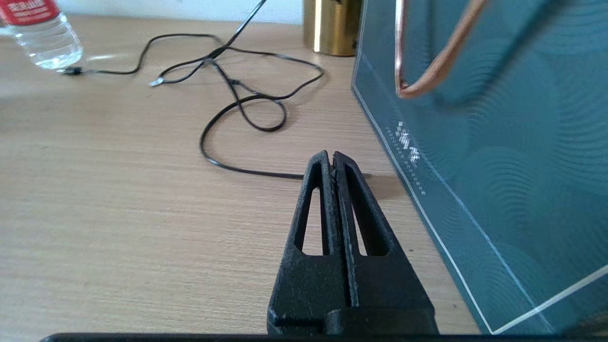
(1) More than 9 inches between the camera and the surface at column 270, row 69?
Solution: Yes
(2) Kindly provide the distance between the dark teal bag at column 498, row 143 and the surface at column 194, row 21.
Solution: 19.9 inches
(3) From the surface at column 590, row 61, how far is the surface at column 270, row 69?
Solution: 13.7 inches
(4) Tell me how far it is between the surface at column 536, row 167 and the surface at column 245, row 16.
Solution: 19.7 inches
